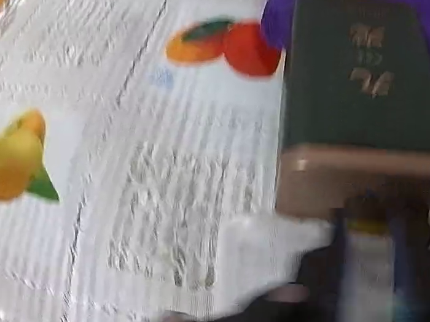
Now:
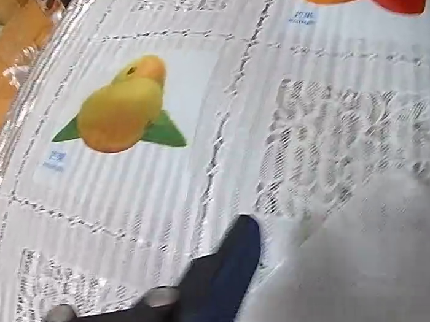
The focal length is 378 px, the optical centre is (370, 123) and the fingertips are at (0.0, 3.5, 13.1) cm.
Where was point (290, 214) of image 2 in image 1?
[136, 271]
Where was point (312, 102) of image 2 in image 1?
[159, 167]
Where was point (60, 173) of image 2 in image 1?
out of view
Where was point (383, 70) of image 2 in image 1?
[226, 135]
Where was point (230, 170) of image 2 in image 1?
[92, 227]
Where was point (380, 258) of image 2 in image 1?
[207, 312]
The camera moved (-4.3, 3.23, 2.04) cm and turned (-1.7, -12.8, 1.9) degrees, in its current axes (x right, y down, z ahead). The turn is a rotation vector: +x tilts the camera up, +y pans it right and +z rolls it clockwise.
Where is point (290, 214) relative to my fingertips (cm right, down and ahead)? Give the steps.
Same point in image 1: (136, 271)
Lens distortion: too large to triangulate
Estimated depth ~ 15.5 cm
Right of the camera ~ -3.4 cm
Down from the camera ~ 3.9 cm
From the fingertips = (right, down, depth) - fingertips = (-3.4, 3.9, 15.5) - (0.0, 3.5, 13.1) = (-3.4, 0.4, 2.4) cm
Would the fingertips close on that exact spot? no
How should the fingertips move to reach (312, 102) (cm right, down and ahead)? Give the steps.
Same point in image 1: (159, 167)
Lens distortion: too large to triangulate
Estimated depth ~ 18.7 cm
Right of the camera = (x - centre x) * depth / focal length = (312 - 370) * 18.7 / 378 = -2.9 cm
Down from the camera = (y - centre y) * depth / focal length = (102 - 123) * 18.7 / 378 = -1.0 cm
From the fingertips = (right, down, depth) - fingertips = (-2.9, -1.0, 18.7) - (0.0, 3.5, 13.1) = (-2.9, -4.5, 5.6) cm
Would the fingertips close on that exact spot? no
